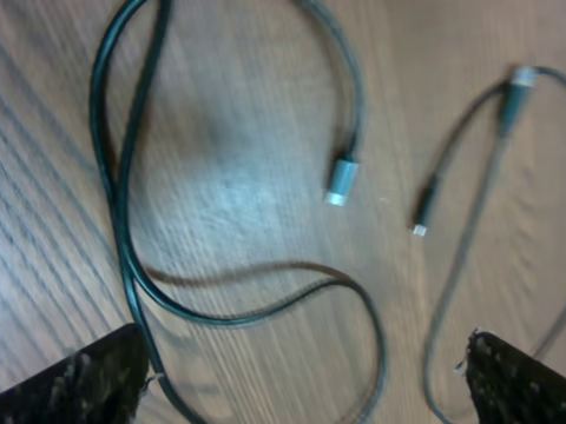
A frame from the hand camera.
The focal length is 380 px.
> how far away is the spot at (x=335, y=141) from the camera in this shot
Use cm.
21.5 cm
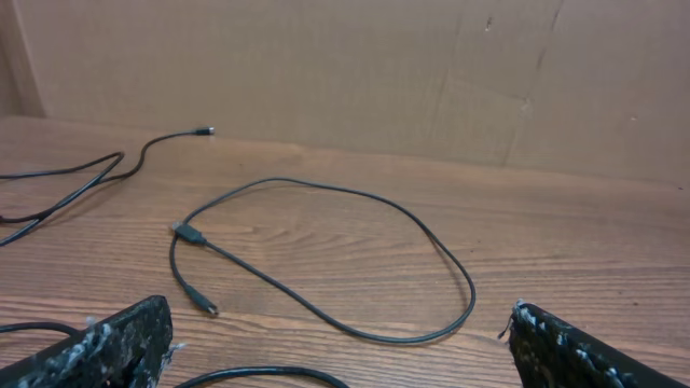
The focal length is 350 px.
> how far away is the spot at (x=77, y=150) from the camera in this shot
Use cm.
51.0 cm
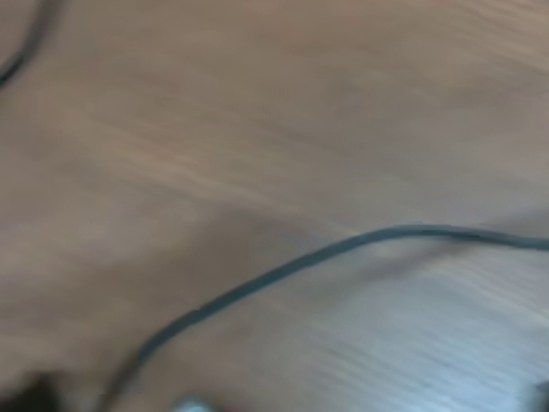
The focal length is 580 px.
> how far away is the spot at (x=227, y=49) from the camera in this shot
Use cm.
27.2 cm
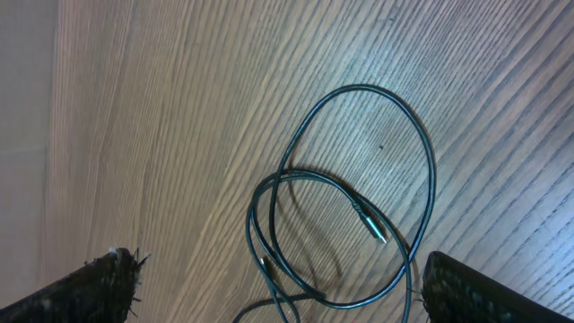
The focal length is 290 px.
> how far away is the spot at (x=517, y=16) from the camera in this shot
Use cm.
18.1 cm
